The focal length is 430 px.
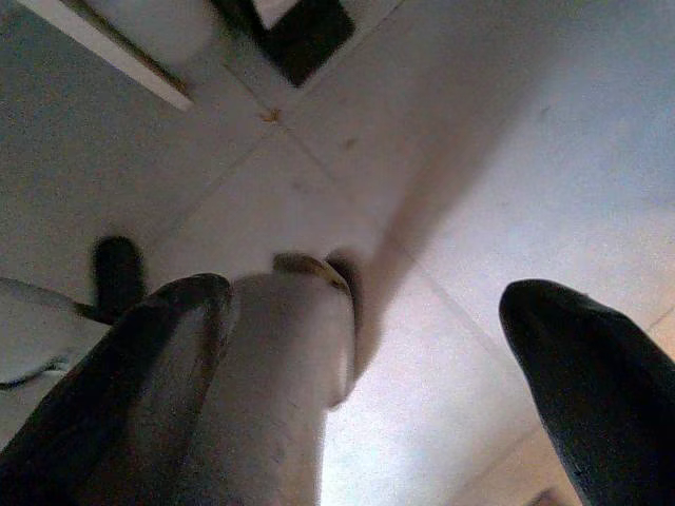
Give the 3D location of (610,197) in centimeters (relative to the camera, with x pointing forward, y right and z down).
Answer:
(60.3, 38.8, -7.3)

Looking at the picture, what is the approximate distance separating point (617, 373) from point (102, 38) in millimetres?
481

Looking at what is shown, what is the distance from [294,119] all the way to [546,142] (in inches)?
14.18

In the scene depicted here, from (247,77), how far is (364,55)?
0.551 feet

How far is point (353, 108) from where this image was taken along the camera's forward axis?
23.74 inches

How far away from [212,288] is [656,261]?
0.70m

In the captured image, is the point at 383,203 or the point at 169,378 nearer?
the point at 169,378

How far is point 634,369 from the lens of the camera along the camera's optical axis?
0.208 feet

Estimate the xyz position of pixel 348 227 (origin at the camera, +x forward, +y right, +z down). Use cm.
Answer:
(61.7, 1.5, -3.1)

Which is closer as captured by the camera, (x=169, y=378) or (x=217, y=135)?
(x=169, y=378)

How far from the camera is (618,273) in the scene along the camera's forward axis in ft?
1.99

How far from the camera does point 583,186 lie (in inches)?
23.70

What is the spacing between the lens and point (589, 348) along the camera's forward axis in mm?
71

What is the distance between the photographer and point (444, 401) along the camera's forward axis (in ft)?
2.04

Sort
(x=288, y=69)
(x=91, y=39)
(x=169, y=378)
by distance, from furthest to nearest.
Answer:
(x=288, y=69) → (x=91, y=39) → (x=169, y=378)

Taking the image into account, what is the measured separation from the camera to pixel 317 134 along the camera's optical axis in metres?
0.61

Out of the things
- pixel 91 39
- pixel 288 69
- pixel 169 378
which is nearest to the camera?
pixel 169 378

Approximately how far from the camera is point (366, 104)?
60.2cm

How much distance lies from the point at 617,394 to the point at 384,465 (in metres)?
0.66

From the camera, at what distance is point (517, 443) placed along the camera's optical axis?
620 millimetres

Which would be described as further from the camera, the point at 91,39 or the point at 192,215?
the point at 192,215

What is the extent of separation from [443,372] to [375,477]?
198 millimetres

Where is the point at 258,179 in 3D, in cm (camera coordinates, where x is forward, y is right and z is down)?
(61.7, -11.5, -10.0)
